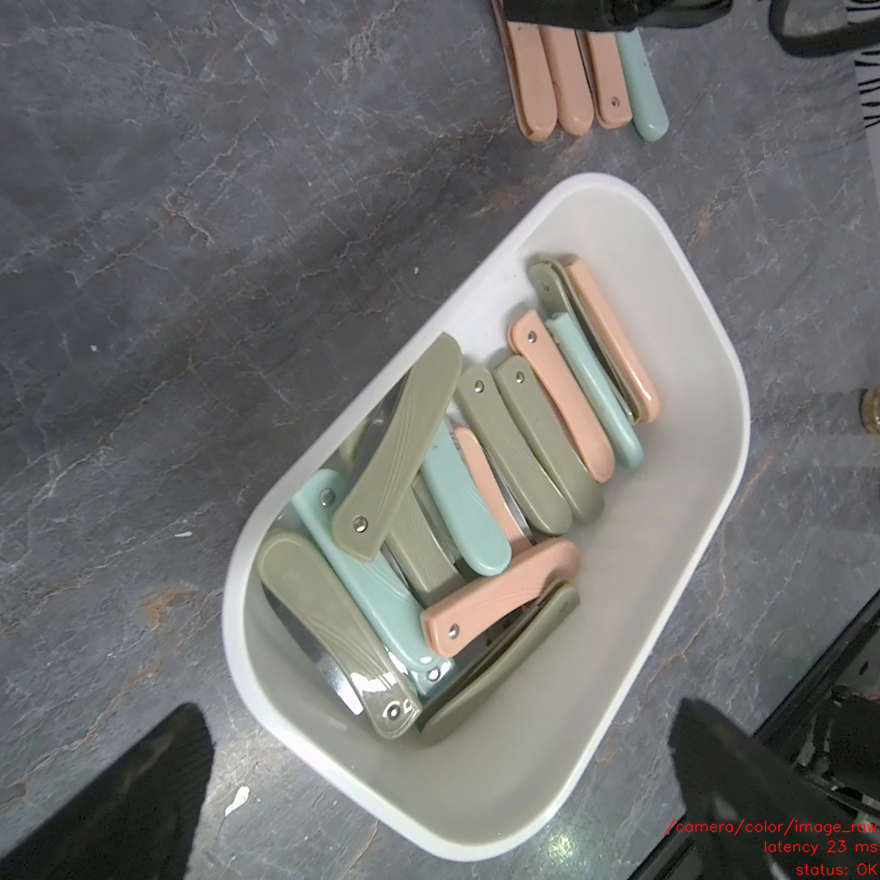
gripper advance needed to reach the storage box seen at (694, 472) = 17.0 centimeters
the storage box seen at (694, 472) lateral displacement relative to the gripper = 13.9 centimeters right
